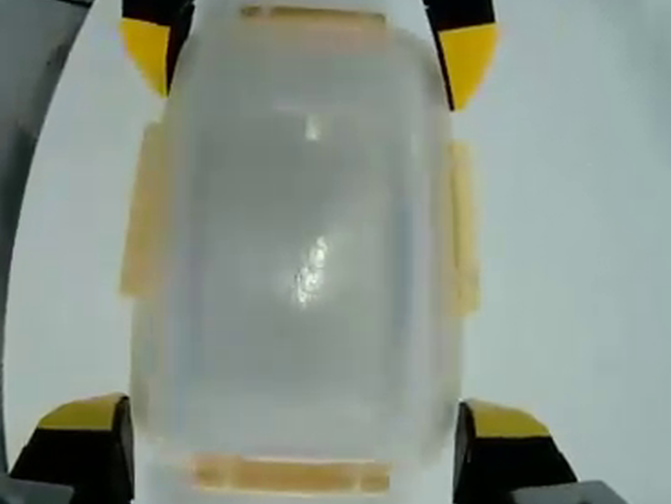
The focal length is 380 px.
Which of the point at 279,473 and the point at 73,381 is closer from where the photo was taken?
the point at 279,473

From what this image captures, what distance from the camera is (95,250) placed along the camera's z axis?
18.1cm

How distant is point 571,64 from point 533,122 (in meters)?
0.094

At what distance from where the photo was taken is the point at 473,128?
22.1cm

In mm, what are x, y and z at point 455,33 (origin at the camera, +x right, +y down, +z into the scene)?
(42, -71, 108)

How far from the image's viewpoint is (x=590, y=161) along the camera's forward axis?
0.757 ft

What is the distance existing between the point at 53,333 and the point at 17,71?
8.18 inches

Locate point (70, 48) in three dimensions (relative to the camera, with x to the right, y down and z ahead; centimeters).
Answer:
(-20.3, -16.0, 21.7)

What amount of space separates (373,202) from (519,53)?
0.191m

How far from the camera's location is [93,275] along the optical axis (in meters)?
0.179

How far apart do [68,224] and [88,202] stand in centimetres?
1.8

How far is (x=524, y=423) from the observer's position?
0.088 m

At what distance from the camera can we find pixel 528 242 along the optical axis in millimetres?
211

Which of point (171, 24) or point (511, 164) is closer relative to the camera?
point (171, 24)

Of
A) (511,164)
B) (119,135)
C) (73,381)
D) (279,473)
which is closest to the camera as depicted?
(279,473)

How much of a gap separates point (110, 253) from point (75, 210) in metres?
0.037

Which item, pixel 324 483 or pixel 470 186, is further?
pixel 470 186

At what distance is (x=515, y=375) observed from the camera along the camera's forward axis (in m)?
0.195

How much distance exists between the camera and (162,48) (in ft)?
0.389

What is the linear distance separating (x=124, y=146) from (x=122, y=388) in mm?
137

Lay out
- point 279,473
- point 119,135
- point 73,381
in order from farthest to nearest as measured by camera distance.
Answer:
1. point 119,135
2. point 73,381
3. point 279,473

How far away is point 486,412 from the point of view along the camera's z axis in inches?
3.90

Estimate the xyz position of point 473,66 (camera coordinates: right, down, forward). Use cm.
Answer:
(5.1, -6.4, 11.9)
